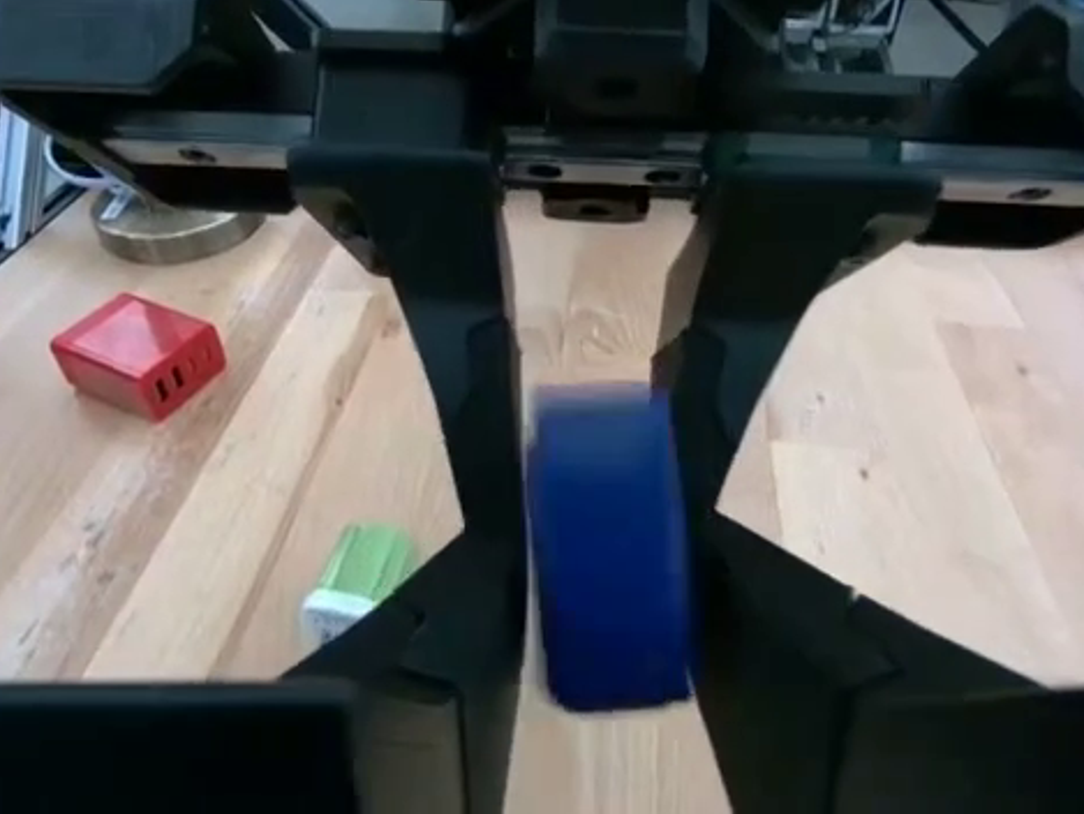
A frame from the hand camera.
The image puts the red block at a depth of thirty-two centimetres.
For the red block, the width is six centimetres.
